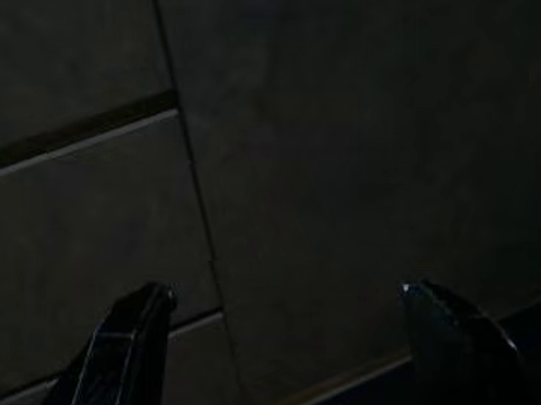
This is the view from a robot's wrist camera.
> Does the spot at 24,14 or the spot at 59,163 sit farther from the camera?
The spot at 59,163
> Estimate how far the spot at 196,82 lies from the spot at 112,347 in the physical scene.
About 0.373 m
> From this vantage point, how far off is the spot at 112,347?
About 0.082 m
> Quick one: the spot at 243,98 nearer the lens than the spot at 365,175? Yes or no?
Yes
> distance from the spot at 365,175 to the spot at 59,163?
About 0.283 m
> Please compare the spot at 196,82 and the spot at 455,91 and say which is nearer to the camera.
The spot at 196,82
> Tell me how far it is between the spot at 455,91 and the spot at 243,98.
About 0.209 m
